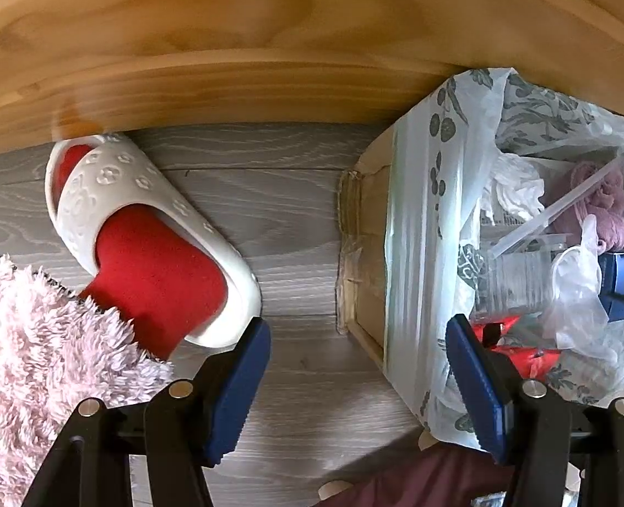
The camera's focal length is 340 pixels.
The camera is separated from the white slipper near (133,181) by 9.5 in.
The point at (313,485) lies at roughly 13.4 in from the camera.
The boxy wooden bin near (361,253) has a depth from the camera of 10.5 in.
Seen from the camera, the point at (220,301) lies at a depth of 10.8 in.
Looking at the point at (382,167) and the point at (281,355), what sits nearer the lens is the point at (382,167).
